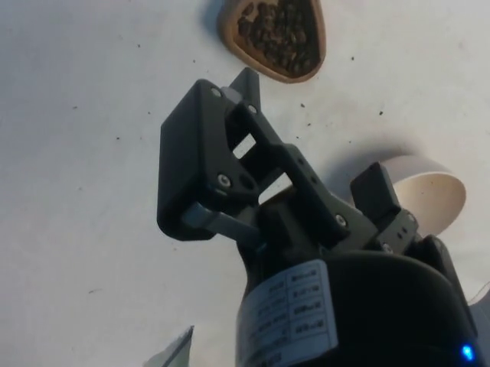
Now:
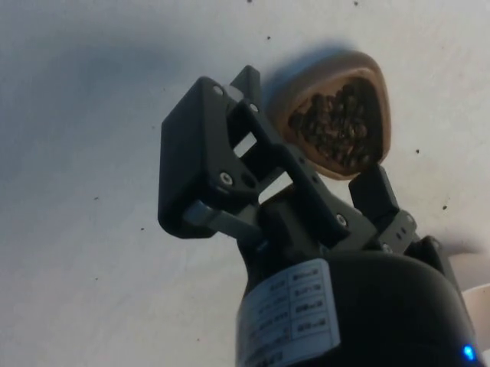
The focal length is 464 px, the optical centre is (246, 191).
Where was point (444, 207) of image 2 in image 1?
[380, 113]
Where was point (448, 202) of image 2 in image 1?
[383, 109]
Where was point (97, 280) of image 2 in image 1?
[80, 190]
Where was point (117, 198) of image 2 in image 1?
[93, 108]
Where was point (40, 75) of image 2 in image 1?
out of view
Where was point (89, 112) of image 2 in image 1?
[64, 24]
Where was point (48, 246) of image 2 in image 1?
[34, 157]
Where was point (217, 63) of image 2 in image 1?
out of view
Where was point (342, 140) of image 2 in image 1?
[286, 46]
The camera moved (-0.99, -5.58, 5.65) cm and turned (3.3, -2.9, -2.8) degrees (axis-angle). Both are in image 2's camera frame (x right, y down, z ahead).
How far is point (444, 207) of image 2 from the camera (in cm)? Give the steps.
Match in image 1: (380, 113)
Lens distortion: small
Without the rotation = (380, 113) rotated by (-3.3, 2.9, 2.8) degrees = (408, 146)
Shift in y = 146 - 207 = -61 px
Pixels from centre = 146 - 191 = -45 px
Depth = (focal length × move down - pixels from centre × move ahead) / shift = (464 × (-5.58) - (-45) × 5.65) / (-61) = (-2589.12 - (-254.25)) / (-61) = -2334.87 / (-61) = 38.3 cm
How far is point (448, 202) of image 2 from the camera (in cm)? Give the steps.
Match in image 1: (383, 109)
Lens distortion: small
Without the rotation = (383, 109) rotated by (-3.3, 2.9, 2.8) degrees = (411, 143)
Shift in y = 143 - 202 = -59 px
Pixels from centre = 143 - 191 = -48 px
Depth = (focal length × move down - pixels from centre × move ahead) / shift = (464 × (-5.58) - (-48) × 5.65) / (-59) = (-2589.12 - (-271.2)) / (-59) = -2317.92 / (-59) = 39.3 cm
